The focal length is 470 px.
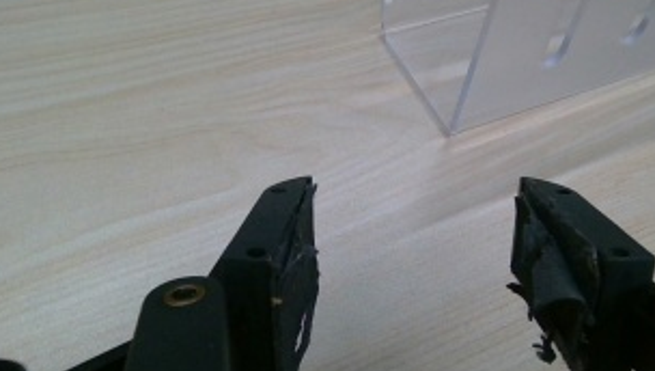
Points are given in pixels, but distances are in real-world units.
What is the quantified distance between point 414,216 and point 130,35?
0.149 m

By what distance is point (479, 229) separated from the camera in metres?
0.162

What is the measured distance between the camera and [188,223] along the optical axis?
6.52 inches

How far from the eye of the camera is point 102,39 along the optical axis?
21.5 centimetres

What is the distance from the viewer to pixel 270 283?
0.073 meters

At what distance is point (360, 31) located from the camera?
0.219 metres

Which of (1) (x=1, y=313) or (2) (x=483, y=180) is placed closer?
(1) (x=1, y=313)

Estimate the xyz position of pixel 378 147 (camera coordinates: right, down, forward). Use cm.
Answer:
(2.0, -1.5, 18.2)

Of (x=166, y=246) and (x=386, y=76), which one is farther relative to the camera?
(x=386, y=76)

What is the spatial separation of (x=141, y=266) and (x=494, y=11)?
0.135m

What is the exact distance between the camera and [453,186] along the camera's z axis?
17.2cm

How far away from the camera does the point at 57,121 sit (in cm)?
19.0

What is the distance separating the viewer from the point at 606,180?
0.567ft

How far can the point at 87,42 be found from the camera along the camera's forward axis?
0.214m

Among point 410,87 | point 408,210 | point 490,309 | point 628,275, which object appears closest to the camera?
point 628,275

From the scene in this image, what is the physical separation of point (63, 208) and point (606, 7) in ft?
0.646

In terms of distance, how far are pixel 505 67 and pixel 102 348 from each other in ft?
0.514

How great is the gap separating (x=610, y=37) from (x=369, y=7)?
110 millimetres

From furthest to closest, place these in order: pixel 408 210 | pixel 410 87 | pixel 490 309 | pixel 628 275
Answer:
pixel 410 87 → pixel 408 210 → pixel 490 309 → pixel 628 275

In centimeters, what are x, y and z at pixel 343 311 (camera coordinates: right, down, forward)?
(0.5, 4.0, 14.8)

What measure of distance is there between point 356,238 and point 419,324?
36mm

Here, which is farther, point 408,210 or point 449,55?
point 449,55

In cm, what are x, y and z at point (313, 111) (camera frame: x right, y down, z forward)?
(-0.5, -3.0, 19.2)
